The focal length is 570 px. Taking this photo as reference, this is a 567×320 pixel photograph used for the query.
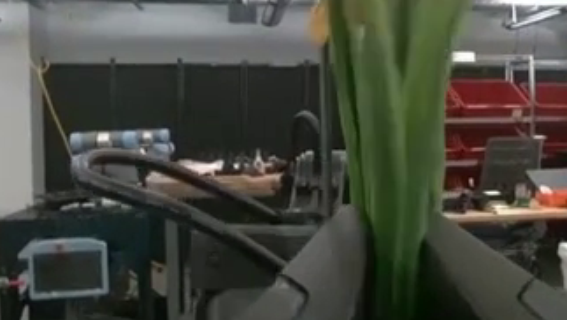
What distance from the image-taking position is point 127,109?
3.585 meters

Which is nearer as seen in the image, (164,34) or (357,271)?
(357,271)

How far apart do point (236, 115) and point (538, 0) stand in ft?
9.000

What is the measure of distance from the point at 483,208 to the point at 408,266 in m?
3.071

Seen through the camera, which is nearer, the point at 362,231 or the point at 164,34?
the point at 362,231

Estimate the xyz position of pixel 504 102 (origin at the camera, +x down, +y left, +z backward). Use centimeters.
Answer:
(-38.2, -148.7, -366.9)

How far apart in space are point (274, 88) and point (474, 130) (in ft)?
4.353

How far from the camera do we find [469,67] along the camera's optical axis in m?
4.281

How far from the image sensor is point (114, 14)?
16.300ft

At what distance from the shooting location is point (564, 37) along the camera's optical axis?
14.683 feet

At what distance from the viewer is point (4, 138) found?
5212 mm

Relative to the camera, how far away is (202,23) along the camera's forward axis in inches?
196.00

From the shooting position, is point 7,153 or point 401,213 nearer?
point 401,213

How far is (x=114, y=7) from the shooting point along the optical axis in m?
4.966

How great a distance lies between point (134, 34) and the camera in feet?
16.330

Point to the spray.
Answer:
(374,74)

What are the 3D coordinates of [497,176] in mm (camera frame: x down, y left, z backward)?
(100, -1281, -3291)

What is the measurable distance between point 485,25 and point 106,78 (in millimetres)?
2932
